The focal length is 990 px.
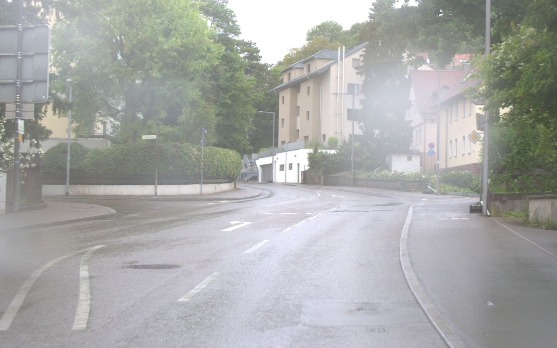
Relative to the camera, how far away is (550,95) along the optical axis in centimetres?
1197

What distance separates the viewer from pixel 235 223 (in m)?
25.4

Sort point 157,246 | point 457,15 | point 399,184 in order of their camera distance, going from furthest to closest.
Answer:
point 399,184
point 457,15
point 157,246

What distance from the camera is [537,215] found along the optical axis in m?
26.5

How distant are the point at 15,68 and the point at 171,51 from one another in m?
18.7

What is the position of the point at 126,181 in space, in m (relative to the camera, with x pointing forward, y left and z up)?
(44.46, 6.73, -0.47)

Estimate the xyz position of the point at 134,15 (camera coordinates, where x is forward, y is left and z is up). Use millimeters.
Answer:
(45957, 6572, 7103)

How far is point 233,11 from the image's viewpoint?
75092 mm

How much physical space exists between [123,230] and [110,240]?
10.1 feet

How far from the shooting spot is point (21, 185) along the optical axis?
27224 mm

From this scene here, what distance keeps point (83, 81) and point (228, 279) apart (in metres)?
34.3

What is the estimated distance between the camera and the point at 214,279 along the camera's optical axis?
12.9 meters

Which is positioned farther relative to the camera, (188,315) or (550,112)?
(550,112)

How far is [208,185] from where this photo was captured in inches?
1891

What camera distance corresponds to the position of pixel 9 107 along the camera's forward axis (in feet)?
110

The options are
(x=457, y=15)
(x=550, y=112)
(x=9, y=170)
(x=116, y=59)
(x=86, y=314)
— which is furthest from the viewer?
(x=116, y=59)

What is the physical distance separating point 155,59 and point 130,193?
21.8 ft

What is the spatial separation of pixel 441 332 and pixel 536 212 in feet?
60.5

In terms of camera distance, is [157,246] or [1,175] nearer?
[157,246]

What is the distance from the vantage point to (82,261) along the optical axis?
1531 cm

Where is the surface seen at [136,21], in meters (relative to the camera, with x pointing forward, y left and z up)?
(47.32, 6.69, 7.06)

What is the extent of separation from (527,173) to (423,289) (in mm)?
19119

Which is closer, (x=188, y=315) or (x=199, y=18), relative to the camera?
(x=188, y=315)
